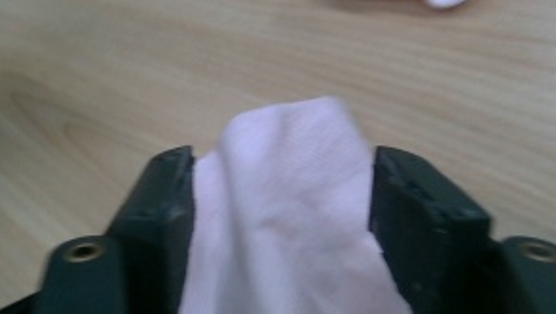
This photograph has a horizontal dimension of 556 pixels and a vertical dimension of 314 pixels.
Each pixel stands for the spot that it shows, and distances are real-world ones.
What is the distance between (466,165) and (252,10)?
13.1cm

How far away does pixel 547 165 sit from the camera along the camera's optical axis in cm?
14.2

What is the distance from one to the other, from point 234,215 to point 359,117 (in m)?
0.06

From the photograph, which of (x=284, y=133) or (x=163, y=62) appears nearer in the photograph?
(x=284, y=133)

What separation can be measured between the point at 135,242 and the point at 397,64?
14.3cm

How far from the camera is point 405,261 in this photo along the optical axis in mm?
84

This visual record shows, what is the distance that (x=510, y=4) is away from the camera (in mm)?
186

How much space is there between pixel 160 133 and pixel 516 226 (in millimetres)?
138

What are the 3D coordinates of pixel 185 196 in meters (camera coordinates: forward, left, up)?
(0.083, 0.019, -0.008)

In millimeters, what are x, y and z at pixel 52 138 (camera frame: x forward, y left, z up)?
(191, 107, 9)

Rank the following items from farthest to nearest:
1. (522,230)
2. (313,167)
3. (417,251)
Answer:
1. (313,167)
2. (522,230)
3. (417,251)

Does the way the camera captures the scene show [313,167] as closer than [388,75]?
Yes

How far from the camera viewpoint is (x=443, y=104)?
16.3cm

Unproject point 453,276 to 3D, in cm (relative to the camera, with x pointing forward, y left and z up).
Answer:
(7.3, -3.0, -2.0)

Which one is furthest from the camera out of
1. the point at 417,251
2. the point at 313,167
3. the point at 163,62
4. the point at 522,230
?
the point at 163,62

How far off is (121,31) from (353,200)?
0.548 ft

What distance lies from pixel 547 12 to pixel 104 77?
0.669 ft

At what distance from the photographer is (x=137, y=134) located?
18.2 centimetres

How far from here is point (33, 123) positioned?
199 millimetres

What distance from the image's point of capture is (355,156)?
6.07 inches

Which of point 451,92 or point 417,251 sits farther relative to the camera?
point 451,92

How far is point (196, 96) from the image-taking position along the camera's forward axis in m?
0.19

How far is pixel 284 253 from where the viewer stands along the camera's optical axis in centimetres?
13.5
